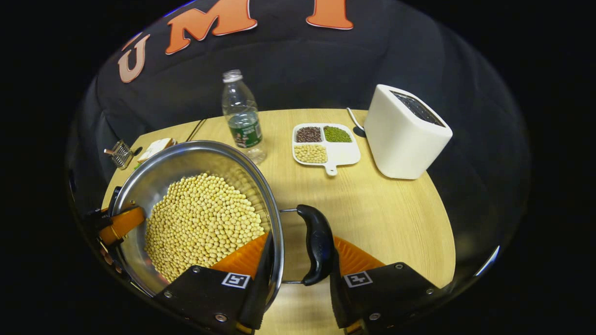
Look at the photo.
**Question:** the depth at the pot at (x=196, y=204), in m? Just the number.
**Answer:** 0.172

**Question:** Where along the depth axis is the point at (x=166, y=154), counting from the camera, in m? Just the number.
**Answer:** 0.161

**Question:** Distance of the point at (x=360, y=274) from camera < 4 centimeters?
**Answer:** no

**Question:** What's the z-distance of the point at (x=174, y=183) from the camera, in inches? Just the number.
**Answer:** 7.3

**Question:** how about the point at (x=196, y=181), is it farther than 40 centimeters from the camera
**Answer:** no

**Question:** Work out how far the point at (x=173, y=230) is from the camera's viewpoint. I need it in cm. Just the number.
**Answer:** 14.6

